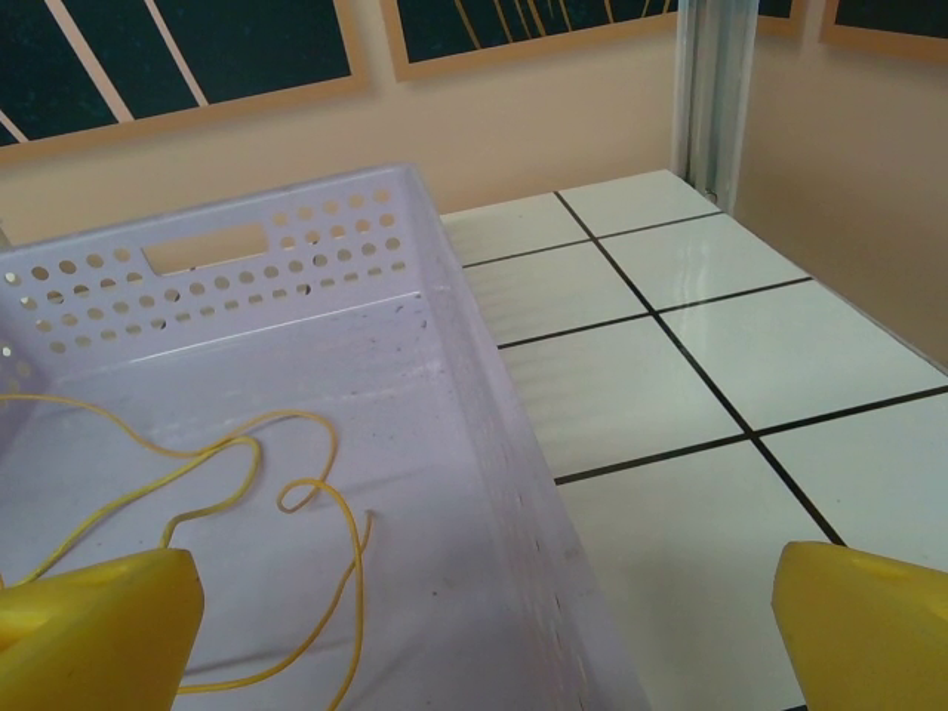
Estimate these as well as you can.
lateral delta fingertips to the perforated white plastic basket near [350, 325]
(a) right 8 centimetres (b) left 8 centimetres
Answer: (b) left 8 centimetres
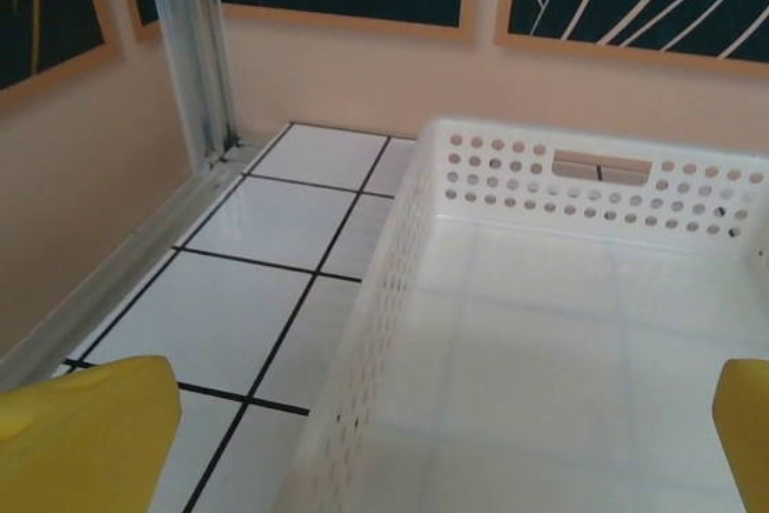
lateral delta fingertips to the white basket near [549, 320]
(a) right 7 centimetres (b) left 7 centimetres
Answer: (a) right 7 centimetres
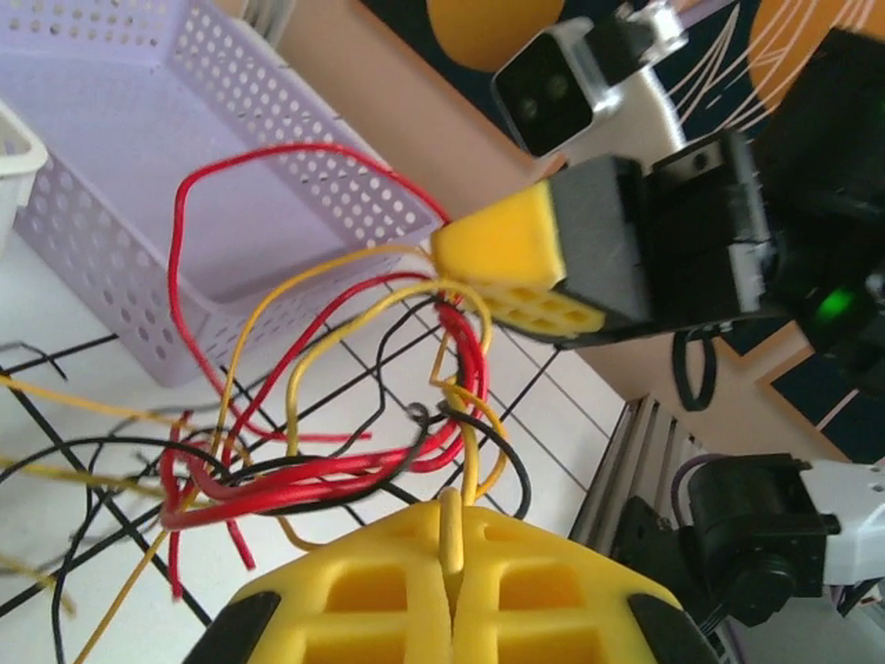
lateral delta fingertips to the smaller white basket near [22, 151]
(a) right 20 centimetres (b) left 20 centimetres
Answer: (b) left 20 centimetres
